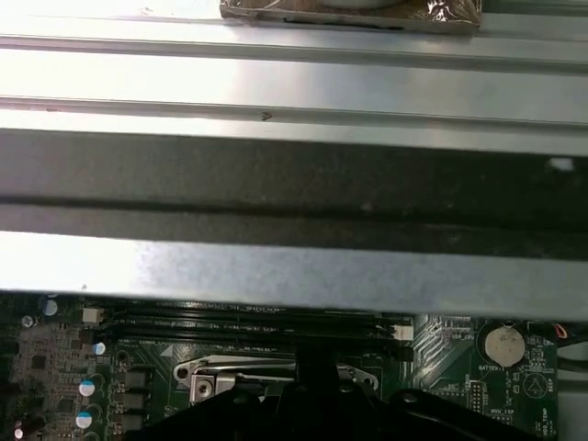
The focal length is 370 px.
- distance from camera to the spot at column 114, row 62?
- About 8.9 inches.
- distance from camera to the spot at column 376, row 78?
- About 8.9 inches.
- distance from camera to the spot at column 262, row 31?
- About 8.9 inches.
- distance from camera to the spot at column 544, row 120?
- About 8.7 inches.
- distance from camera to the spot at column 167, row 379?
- About 7.2 inches.
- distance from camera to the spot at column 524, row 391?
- About 7.2 inches.
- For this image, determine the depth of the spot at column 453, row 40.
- It's about 8.9 inches away.
